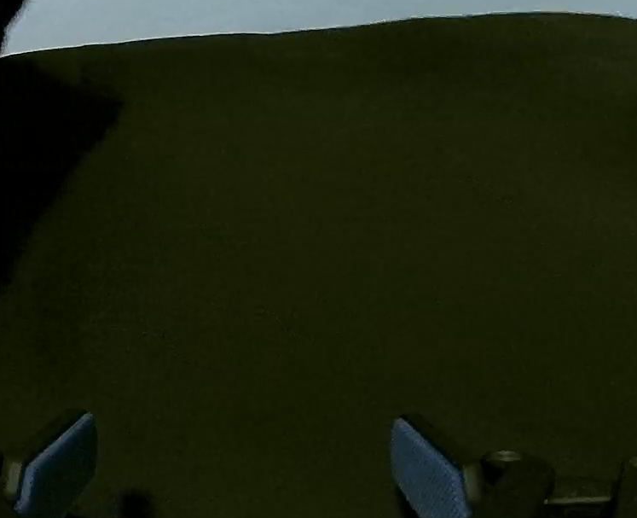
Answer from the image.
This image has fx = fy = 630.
the spot at pixel (47, 233) camera distance: 24.6cm
the spot at pixel (569, 370) camera distance: 17.7cm
the spot at pixel (422, 171) camera distance: 22.7cm
the spot at pixel (271, 362) camera distance: 19.8cm
the spot at pixel (553, 49) camera distance: 24.3cm
the spot at pixel (625, 36) camera distance: 23.9cm
the spot at pixel (107, 478) distance to camera: 18.7cm
